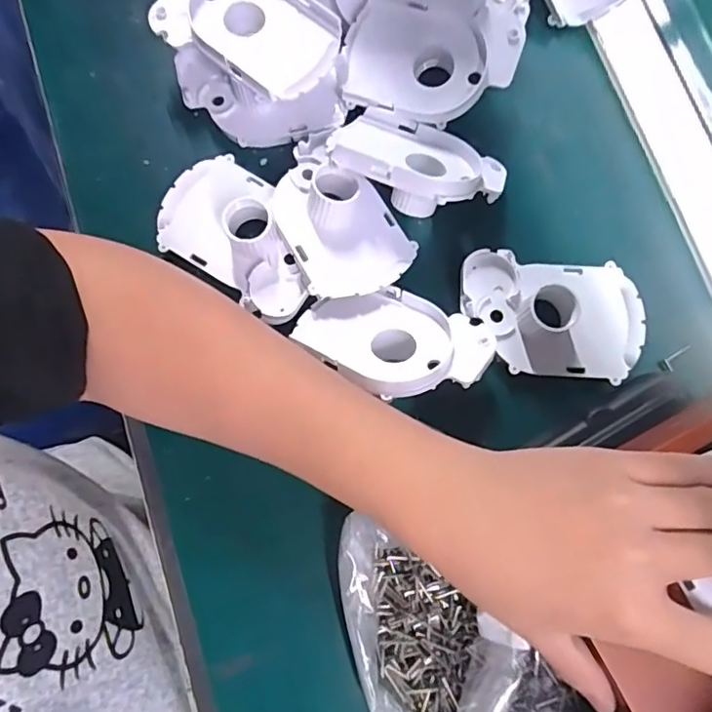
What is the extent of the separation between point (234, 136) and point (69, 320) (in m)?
0.160

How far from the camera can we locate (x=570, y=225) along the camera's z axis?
1.100ft

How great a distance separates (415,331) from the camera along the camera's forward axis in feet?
0.969

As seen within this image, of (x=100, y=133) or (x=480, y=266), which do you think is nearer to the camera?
(x=480, y=266)

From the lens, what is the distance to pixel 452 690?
275 millimetres

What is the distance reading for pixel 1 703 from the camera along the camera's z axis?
183 millimetres

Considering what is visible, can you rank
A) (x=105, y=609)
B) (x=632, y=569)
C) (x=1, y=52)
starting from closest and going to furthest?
1. (x=632, y=569)
2. (x=105, y=609)
3. (x=1, y=52)

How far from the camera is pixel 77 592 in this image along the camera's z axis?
0.693ft

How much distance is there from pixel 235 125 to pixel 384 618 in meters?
0.296

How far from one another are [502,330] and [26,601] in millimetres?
252

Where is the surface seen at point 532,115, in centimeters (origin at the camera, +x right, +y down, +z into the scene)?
(11.0, -15.1, 34.3)

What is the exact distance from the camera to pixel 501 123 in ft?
1.096

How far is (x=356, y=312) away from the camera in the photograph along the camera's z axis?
308mm

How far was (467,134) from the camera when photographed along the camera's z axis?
32.4cm

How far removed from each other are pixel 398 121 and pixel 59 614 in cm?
29.7

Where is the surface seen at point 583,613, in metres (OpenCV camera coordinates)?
(0.083, 0.093, 0.198)

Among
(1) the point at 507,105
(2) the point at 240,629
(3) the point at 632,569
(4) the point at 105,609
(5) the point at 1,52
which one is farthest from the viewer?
(5) the point at 1,52

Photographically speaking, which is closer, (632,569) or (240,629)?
(632,569)

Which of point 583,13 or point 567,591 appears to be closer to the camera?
point 567,591

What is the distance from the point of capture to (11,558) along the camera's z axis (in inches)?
7.64

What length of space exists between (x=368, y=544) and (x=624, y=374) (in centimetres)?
16.9

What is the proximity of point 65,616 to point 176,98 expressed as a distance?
0.291 meters

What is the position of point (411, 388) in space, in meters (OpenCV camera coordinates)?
(0.027, 0.016, 0.269)
